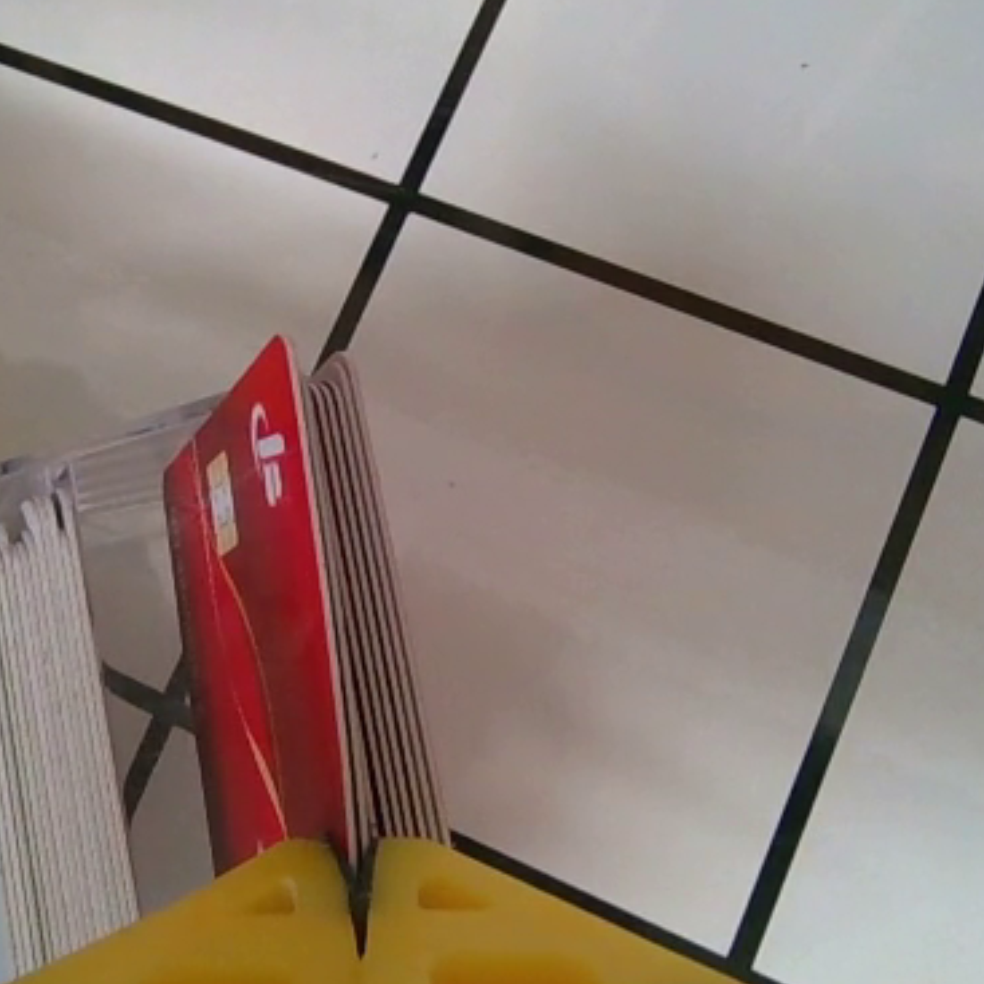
[request] Gripper needs to go left or right to reach the red credit card?
a) right
b) left
[reply] b) left
